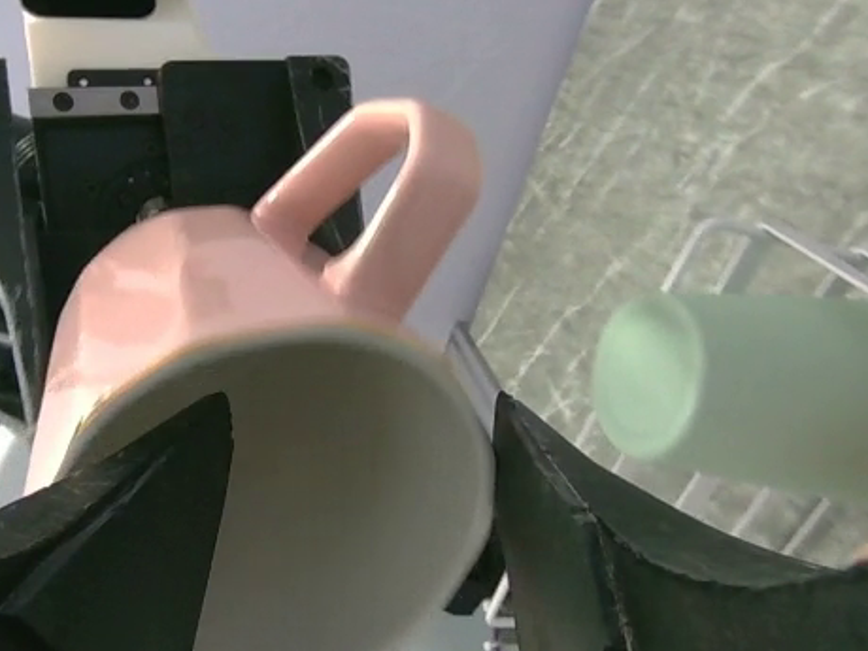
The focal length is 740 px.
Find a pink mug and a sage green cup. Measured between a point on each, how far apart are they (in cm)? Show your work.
Pink mug: pixel (359, 489), depth ≈ 15.8 cm
Sage green cup: pixel (808, 395), depth ≈ 24.6 cm
Difference across the image ≈ 14.7 cm
Depth difference = 24.6 − 15.8 = 8.8 cm
Total distance = √(difference across the image² + depth difference²) = √(14.7² + 8.8²) = 17.1 cm
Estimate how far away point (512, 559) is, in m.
0.121
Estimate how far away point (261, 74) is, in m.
0.246
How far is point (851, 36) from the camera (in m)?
0.398
